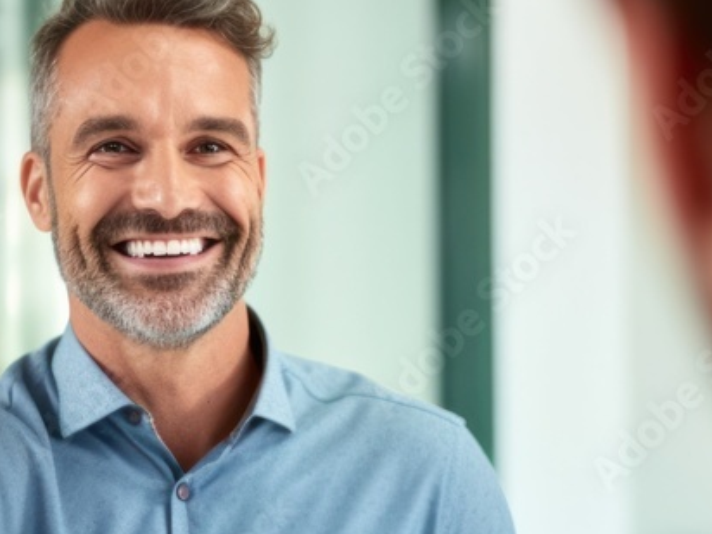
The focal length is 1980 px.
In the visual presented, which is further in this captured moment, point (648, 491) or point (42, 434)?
point (42, 434)

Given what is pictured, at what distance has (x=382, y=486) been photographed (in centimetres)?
220

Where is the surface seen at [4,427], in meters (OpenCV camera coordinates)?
(-0.38, 0.17, 2.12)

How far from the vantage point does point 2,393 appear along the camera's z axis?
7.13 feet

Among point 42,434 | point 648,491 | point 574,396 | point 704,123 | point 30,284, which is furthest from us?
point 574,396

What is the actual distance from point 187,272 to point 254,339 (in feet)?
0.49

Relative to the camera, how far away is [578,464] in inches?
199

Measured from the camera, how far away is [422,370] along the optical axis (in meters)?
5.06

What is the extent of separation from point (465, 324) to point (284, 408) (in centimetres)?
293

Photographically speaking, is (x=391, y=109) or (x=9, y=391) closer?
(x=9, y=391)

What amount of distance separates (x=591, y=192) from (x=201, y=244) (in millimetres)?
2807

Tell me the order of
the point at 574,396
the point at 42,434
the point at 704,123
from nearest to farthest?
the point at 704,123 → the point at 42,434 → the point at 574,396

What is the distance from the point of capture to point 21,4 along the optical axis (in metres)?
4.32

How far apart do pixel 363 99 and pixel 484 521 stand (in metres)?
2.92

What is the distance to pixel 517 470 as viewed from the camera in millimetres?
5097

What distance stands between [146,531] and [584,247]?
121 inches

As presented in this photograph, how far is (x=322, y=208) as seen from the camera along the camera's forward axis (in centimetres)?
491

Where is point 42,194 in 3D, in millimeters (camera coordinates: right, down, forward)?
(-379, -88, 2386)

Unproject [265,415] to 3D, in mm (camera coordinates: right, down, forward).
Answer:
(-101, 165, 2195)

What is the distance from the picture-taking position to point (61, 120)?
7.52 ft

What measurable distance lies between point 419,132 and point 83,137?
9.59 ft

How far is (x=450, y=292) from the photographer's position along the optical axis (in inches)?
203

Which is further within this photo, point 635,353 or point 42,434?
point 42,434
